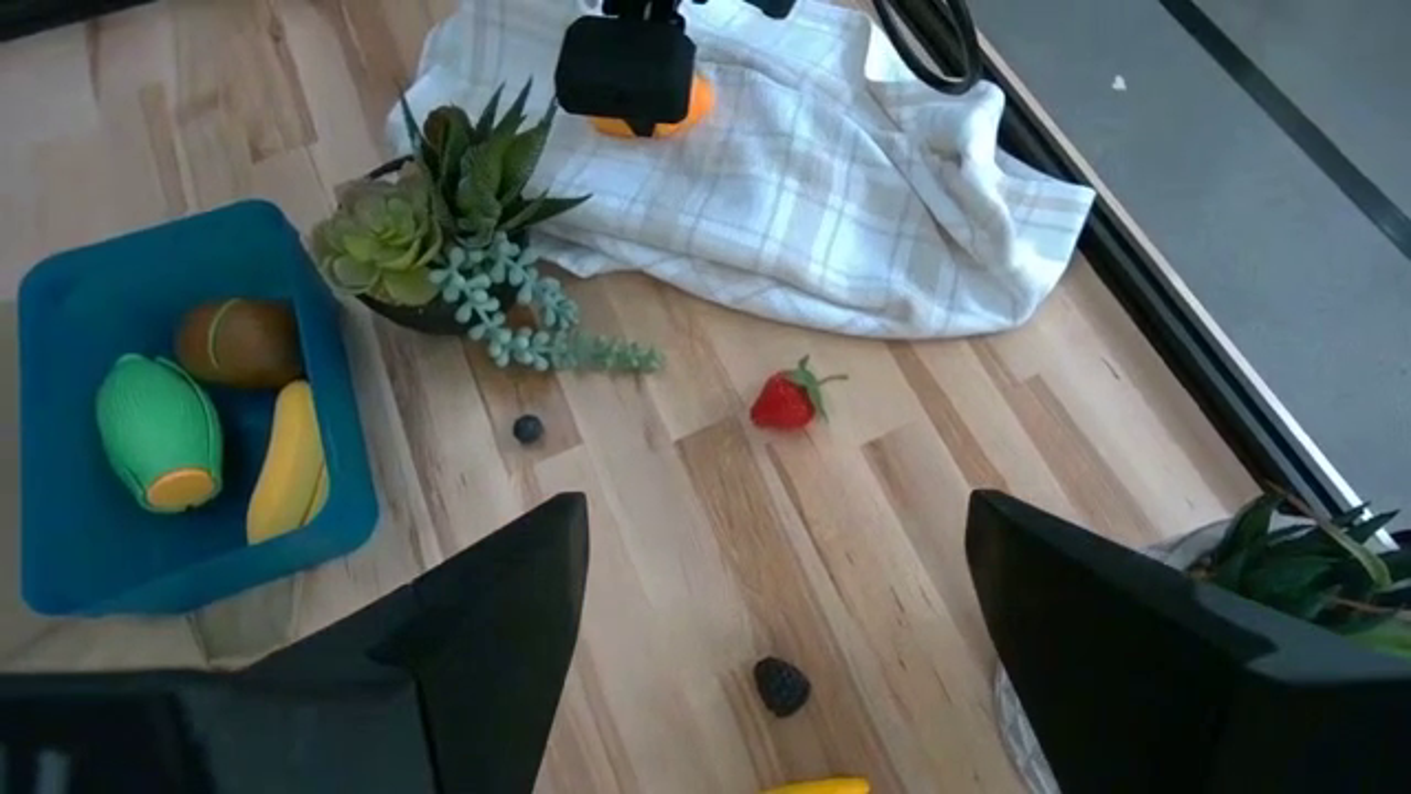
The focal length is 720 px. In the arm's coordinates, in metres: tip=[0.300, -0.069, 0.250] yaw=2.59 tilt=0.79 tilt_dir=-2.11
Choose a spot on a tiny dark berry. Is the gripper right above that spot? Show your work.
Tiny dark berry: at (525, 431)
Spot straight below the gripper: (754, 665)
Gap right in the picture ≈ -0.121 m
Gap up in the picture ≈ 0.118 m
Picture right, in the arm's axes = (cos(yaw), sin(yaw)) = (cos(2.59), sin(2.59)) = (-0.852, 0.524)
Picture up, in the arm's axes = (-sin(yaw), cos(yaw)) = (-0.524, -0.852)
Move = gap right · picture right + gap up · picture up = -0.121 · (-0.852, 0.524) + 0.118 · (-0.524, -0.852) = (0.041, -0.164) m
Goal = tip + move = (0.300, -0.069) + (0.041, -0.164) = (0.341, -0.233) m
Length of the move = √(0.041² + (-0.164)²) = 0.169 m
Lined up (within 0.02 m)? 0.169 ≥ 0.02, so no
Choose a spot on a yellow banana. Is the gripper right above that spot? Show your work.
Yellow banana: at (289, 462)
Spot straight below the gripper: (754, 665)
Gap right in the picture ≈ -0.228 m
Gap up in the picture ≈ 0.091 m
Picture right, in the arm's axes = (cos(yaw), sin(yaw)) = (cos(2.59), sin(2.59)) = (-0.852, 0.524)
Picture up, in the arm's axes = (-sin(yaw), cos(yaw)) = (-0.524, -0.852)
Move = gap right · picture right + gap up · picture up = -0.228 · (-0.852, 0.524) + 0.091 · (-0.524, -0.852) = (0.147, -0.197) m
Goal = tip + move = (0.300, -0.069) + (0.147, -0.197) = (0.447, -0.266) m
Length of the move = √(0.147² + (-0.197)²) = 0.246 m
Lined up (within 0.02 m)? 0.246 ≥ 0.02, so no
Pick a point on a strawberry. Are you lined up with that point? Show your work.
Strawberry: at (783, 398)
Spot straight below the gripper: (754, 665)
Gap right in the picture ≈ 0.017 m
Gap up in the picture ≈ 0.130 m
Picture right, in the arm's axes = (cos(yaw), sin(yaw)) = (cos(2.59), sin(2.59)) = (-0.852, 0.524)
Picture up, in the arm's axes = (-sin(yaw), cos(yaw)) = (-0.524, -0.852)
Move = gap right · picture right + gap up · picture up = 0.017 · (-0.852, 0.524) + 0.130 · (-0.524, -0.852) = (-0.083, -0.102) m
Goal = tip + move = (0.300, -0.069) + (-0.083, -0.102) = (0.217, -0.171) m
Length of the move = √((-0.083)² + (-0.102)²) = 0.132 m
Lined up (within 0.02 m)? 0.132 ≥ 0.02, so no
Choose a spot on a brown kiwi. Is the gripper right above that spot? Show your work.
Brown kiwi: at (239, 338)
Spot straight below the gripper: (754, 665)
Gap right in the picture ≈ -0.258 m
Gap up in the picture ≈ 0.151 m
Picture right, in the arm's axes = (cos(yaw), sin(yaw)) = (cos(2.59), sin(2.59)) = (-0.852, 0.524)
Picture up, in the arm's axes = (-sin(yaw), cos(yaw)) = (-0.524, -0.852)
Move = gap right · picture right + gap up · picture up = -0.258 · (-0.852, 0.524) + 0.151 · (-0.524, -0.852) = (0.141, -0.264) m
Goal = tip + move = (0.300, -0.069) + (0.141, -0.264) = (0.441, -0.333) m
Length of the move = √(0.141² + (-0.264)²) = 0.299 m
Lined up (within 0.02 m)? 0.299 ≥ 0.02, so no
